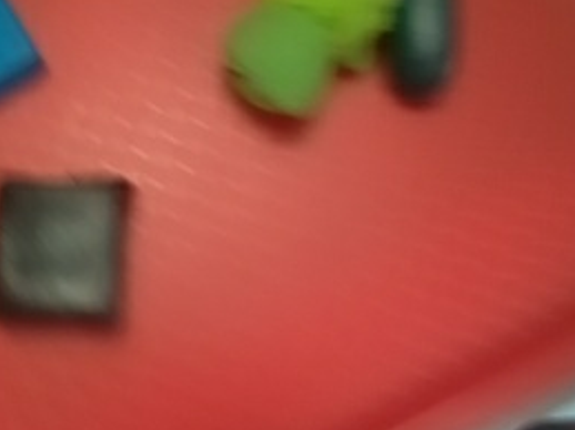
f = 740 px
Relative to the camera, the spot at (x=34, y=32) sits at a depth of 24.9 cm.
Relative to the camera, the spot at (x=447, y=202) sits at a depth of 25.8 cm.
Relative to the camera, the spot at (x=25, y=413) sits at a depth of 23.2 cm.
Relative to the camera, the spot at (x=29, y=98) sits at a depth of 24.6 cm.
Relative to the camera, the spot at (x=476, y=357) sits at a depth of 25.2 cm.
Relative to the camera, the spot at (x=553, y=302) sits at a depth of 25.8 cm.
